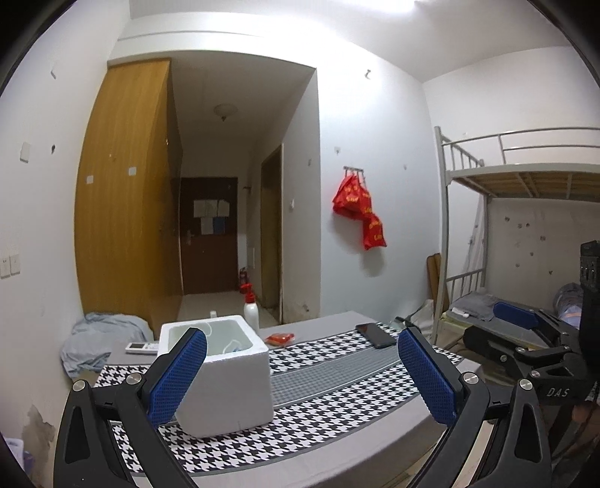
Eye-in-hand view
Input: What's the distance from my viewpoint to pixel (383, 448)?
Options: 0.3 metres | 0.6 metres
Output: 0.3 metres
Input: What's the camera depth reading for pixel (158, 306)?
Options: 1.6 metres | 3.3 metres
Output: 1.6 metres
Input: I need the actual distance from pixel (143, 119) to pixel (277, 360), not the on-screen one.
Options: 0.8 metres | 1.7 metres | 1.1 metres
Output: 1.7 metres
